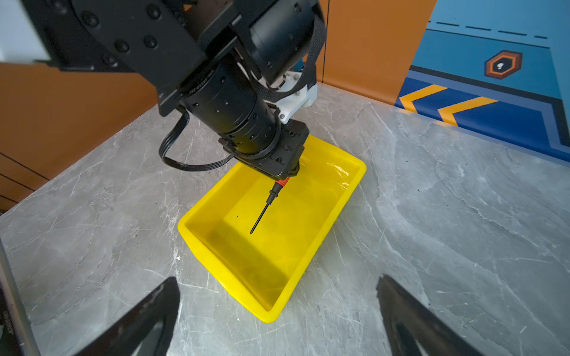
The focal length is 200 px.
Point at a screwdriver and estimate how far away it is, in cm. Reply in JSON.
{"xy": [272, 193], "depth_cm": 27.1}
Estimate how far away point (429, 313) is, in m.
0.069
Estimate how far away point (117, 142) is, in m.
0.518
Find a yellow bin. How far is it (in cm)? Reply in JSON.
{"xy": [258, 265], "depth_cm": 31.3}
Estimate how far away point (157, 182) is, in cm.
43.0
